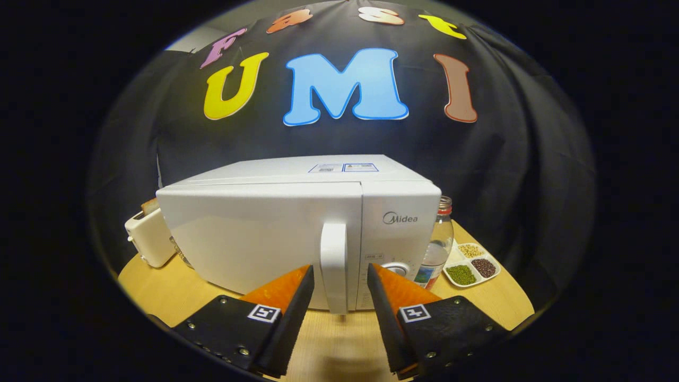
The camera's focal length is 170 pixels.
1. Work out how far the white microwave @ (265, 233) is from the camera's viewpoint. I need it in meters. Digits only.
0.143
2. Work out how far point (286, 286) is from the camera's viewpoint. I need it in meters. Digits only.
0.101
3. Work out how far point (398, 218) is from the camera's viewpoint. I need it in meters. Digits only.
0.135
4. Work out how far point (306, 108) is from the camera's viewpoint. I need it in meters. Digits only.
0.428
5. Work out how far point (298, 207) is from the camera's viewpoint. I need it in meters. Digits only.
0.131
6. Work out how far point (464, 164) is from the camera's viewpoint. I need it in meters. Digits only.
0.442
